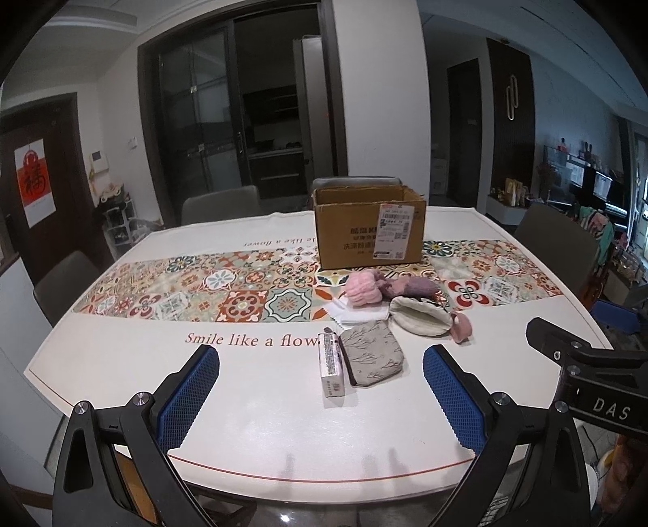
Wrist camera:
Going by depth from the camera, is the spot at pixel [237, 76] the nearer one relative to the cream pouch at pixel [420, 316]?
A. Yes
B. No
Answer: B.
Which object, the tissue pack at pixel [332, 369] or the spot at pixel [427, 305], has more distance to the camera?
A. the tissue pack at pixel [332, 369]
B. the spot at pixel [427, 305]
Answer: B.
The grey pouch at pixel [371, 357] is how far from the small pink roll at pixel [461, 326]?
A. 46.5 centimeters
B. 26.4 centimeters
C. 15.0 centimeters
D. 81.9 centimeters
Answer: C.
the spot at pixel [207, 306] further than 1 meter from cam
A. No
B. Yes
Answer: A.
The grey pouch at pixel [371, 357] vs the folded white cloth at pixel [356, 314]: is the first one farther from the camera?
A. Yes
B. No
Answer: B.
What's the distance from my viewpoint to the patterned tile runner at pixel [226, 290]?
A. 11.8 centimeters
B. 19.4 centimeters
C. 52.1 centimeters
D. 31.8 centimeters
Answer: C.
